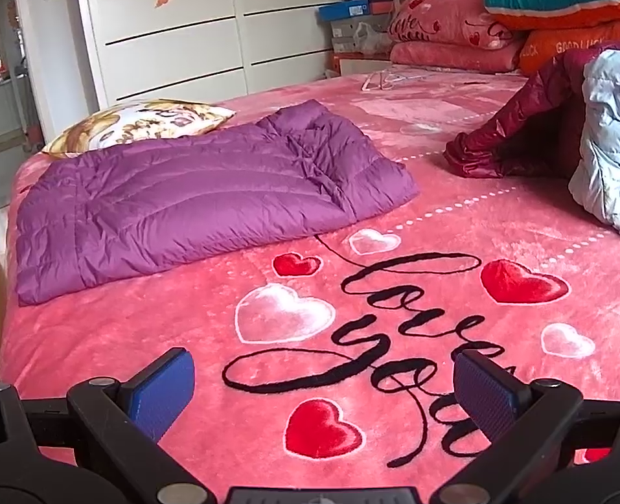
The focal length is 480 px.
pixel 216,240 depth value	0.50 metres
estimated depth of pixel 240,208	0.51 metres
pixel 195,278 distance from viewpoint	0.49 metres
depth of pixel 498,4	1.26 metres
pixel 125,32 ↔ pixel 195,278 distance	1.99 metres
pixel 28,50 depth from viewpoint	2.14 metres
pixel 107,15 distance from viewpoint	1.91 metres
